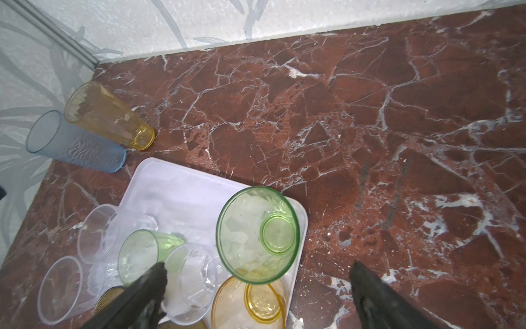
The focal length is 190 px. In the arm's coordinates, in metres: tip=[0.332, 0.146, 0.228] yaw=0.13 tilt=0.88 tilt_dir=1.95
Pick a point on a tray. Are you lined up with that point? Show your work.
Tray: pixel (172, 192)
Spot straight below the gripper: (282, 260)
Gap right in the picture ≈ -0.246 m
Gap up in the picture ≈ 0.105 m
Picture right, in the arm's axes = (cos(yaw), sin(yaw)) = (cos(0.13), sin(0.13)) = (0.992, 0.130)
Picture up, in the arm's axes = (-sin(yaw), cos(yaw)) = (-0.130, 0.992)
Move = gap right × picture right + gap up × picture up = -0.246 × (0.992, 0.130) + 0.105 × (-0.130, 0.992) = (-0.258, 0.072) m
New position = tip + move = (0.332, 0.146) + (-0.258, 0.072) = (0.074, 0.218) m
Distance to move = √((-0.258)² + 0.072²) = 0.268 m
Lined up (within 0.02 m)? 0.268 ≥ 0.02, so no
